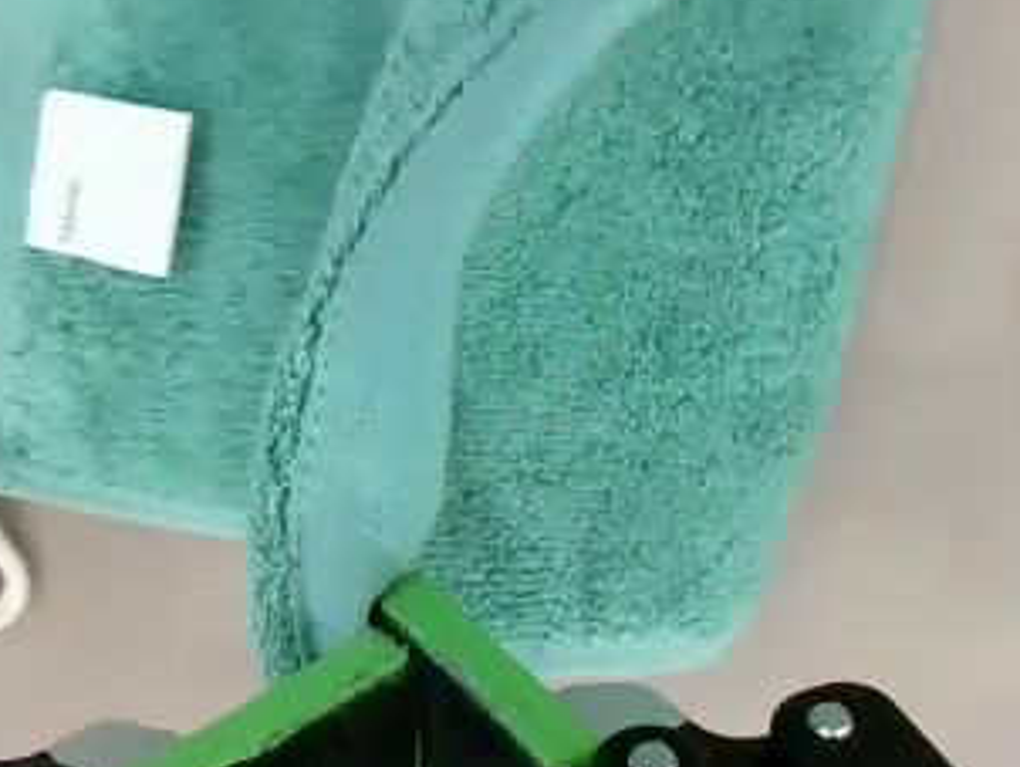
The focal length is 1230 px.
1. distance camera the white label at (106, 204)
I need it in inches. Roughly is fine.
Around 9 in
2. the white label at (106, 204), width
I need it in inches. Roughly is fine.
Around 1 in
